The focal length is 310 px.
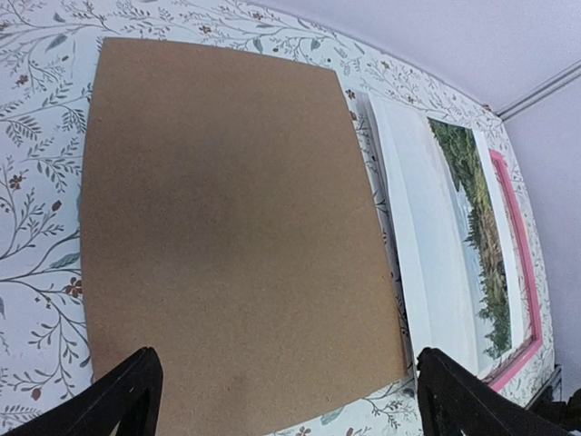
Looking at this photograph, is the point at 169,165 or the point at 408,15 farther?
the point at 408,15

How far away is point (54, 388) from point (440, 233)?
1.445 ft

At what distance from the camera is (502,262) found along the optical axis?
42.3 centimetres

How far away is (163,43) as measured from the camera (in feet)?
0.958

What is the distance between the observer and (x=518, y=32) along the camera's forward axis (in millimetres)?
441

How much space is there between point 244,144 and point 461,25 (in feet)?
1.601

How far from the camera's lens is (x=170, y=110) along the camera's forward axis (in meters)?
0.273

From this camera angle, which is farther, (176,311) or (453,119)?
(453,119)

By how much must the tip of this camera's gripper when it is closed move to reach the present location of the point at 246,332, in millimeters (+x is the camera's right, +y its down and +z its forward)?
(-34, 46, 148)

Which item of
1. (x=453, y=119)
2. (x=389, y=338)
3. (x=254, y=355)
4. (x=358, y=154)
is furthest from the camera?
(x=453, y=119)

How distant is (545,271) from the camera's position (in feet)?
1.976

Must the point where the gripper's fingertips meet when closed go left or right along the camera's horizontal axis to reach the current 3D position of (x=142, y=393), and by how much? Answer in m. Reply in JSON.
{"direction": "left", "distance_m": 0.046}

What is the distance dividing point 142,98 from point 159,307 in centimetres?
19.4

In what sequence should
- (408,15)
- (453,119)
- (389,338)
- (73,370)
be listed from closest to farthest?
(73,370) < (389,338) < (408,15) < (453,119)

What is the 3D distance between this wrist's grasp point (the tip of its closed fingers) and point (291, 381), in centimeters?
17.8

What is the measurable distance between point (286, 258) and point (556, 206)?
78.7cm

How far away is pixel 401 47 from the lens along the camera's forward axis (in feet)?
1.649

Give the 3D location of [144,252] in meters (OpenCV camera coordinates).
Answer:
(-0.113, 0.031, 0.226)

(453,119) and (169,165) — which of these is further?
(453,119)

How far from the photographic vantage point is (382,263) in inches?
12.94

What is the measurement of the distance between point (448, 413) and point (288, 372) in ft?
0.644

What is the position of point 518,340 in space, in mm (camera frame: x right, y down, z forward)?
(395, 215, 396)

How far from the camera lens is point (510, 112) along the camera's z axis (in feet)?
2.326

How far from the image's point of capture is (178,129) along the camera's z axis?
0.271 metres

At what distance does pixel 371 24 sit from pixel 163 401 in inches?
22.96

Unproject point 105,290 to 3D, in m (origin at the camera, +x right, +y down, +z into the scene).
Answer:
(-0.138, 0.058, 0.203)

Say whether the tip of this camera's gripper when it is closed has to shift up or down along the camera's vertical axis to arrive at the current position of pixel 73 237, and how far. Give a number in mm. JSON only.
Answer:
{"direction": "up", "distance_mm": 33}
